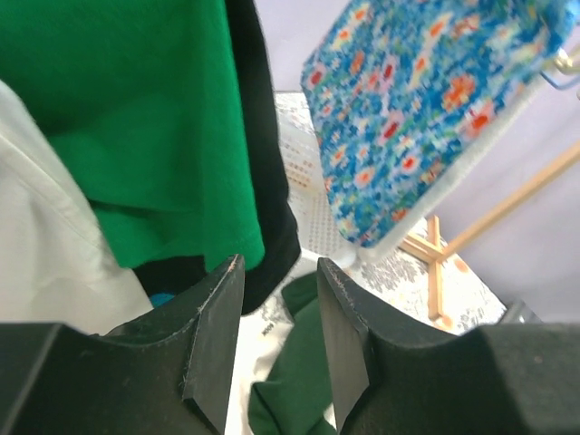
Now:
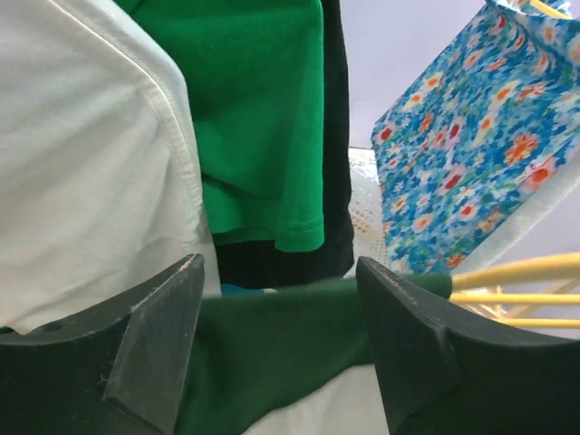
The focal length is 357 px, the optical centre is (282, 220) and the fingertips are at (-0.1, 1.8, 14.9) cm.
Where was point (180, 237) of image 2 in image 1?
[82, 279]
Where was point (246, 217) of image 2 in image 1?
[165, 236]
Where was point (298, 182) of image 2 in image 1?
[221, 197]
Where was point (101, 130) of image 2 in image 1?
out of view
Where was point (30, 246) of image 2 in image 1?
out of view
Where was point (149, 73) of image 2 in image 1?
out of view
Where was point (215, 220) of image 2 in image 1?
[123, 251]
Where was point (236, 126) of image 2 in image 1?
[121, 136]
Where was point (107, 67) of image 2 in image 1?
out of view
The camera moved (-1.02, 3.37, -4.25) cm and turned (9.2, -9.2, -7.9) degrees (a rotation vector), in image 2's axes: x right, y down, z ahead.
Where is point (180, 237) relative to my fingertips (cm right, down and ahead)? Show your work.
Match in image 1: (82, 279)
Lens distortion: small
With the camera's turn undone = (82, 279) rotated by (-9.2, 9.2, 7.9) degrees = (137, 310)
Shift in y = 310 - 237 = 73 px
Pixels from centre = 310 - 220 = 90 px
Depth = (focal length * move down - pixels from centre * move ahead) / shift = (357 * 3.37 - 90 * (-4.25)) / 73 = (1203.09 - (-382.5)) / 73 = 1585.59 / 73 = 21.7 cm
Right of the camera = (x - centre x) * depth / focal length = (180 - 282) * 21.7 / 357 = -6.2 cm
Down from the camera = (y - centre y) * depth / focal length = (237 - 220) * 21.7 / 357 = 1.0 cm
From the fingertips = (right, down, depth) - fingertips = (-6.2, 1.0, 21.7) - (-0.1, 1.8, 14.9) = (-6.1, -0.8, 6.8) cm
Between the fingers? no
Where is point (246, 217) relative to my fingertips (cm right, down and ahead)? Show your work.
Match in image 1: (165, 236)
Lens distortion: small
With the camera's turn undone = (165, 236) rotated by (-9.2, 9.2, 7.9) degrees = (219, 280)
Shift in y = 280 - 217 = 63 px
Pixels from centre = 280 - 220 = 60 px
Depth = (focal length * move down - pixels from centre * move ahead) / shift = (357 * 3.37 - 60 * (-4.25)) / 63 = (1203.09 - (-255)) / 63 = 1458.09 / 63 = 23.1 cm
Right of the camera = (x - centre x) * depth / focal length = (246 - 282) * 23.1 / 357 = -2.3 cm
Down from the camera = (y - centre y) * depth / focal length = (217 - 220) * 23.1 / 357 = -0.2 cm
From the fingertips = (right, down, depth) - fingertips = (-2.3, -0.2, 23.1) - (-0.1, 1.8, 14.9) = (-2.2, -2.0, 8.2) cm
Between the fingers? no
